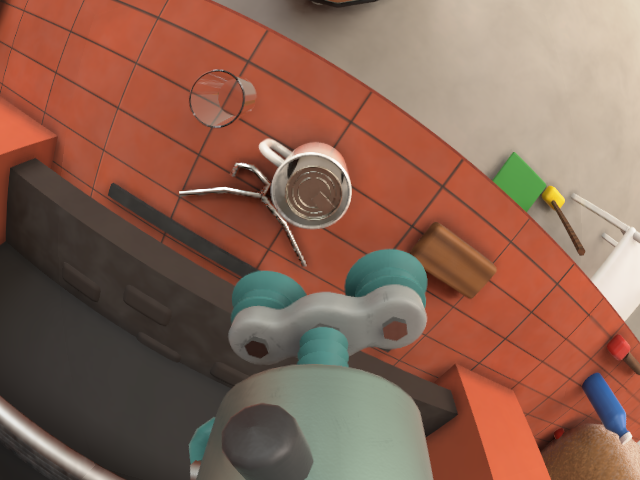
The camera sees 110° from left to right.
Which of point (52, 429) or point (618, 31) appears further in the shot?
point (618, 31)

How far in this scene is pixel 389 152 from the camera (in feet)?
1.43

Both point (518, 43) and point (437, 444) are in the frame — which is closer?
point (437, 444)

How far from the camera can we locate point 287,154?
0.42 metres

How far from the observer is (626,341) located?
58.3 cm

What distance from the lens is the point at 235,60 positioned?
0.39 meters

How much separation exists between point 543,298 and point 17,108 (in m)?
1.06

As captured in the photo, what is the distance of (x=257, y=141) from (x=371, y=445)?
1.428 ft

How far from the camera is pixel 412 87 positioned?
1.17 m

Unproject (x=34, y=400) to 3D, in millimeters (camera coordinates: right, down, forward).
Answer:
(-361, 203, 276)

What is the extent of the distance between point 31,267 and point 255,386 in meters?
0.59

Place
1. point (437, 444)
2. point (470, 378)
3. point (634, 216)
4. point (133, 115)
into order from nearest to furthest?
point (133, 115), point (437, 444), point (470, 378), point (634, 216)

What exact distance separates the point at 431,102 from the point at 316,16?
0.56 metres

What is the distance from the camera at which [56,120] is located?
1.387ft

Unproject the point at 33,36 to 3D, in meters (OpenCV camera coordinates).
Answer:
(-0.507, -0.360, 0.353)

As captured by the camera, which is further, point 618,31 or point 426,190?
point 618,31

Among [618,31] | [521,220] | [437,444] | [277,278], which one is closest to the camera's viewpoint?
[277,278]

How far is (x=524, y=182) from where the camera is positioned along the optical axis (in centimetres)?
125.3

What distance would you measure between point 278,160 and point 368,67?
999 millimetres

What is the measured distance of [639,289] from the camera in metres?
0.98

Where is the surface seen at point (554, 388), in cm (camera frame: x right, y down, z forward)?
(60.0, 38.0, 64.6)

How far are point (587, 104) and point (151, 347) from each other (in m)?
1.83

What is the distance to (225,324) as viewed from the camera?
436mm
